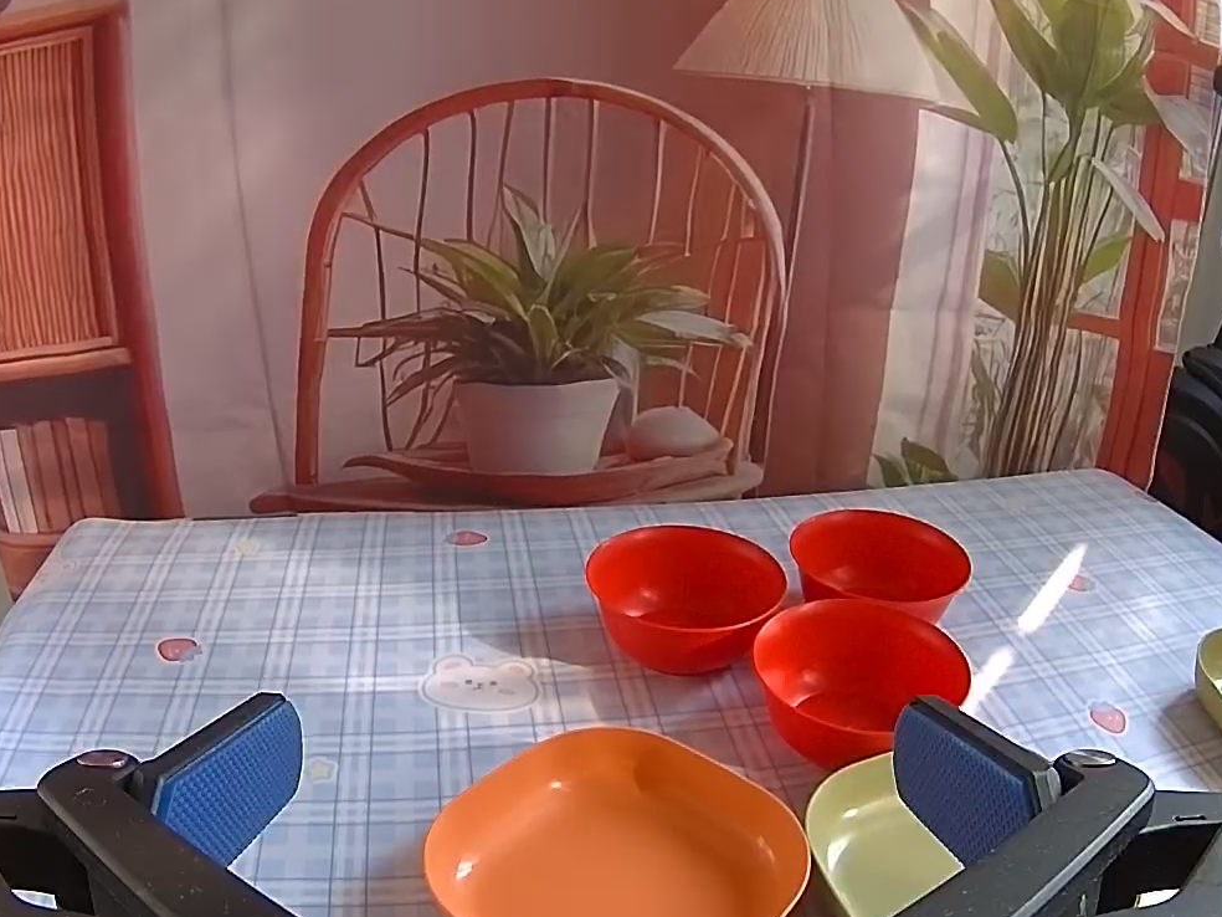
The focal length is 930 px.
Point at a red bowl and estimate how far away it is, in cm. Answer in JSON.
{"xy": [683, 598], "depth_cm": 58.0}
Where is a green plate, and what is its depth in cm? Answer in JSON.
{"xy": [876, 856], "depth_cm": 39.2}
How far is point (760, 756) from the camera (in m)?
0.47
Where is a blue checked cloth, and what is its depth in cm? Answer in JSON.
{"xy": [427, 643], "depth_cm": 55.3}
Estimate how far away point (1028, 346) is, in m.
0.86
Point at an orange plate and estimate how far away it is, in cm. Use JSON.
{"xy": [607, 845], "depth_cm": 40.1}
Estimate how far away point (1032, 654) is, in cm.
54.8
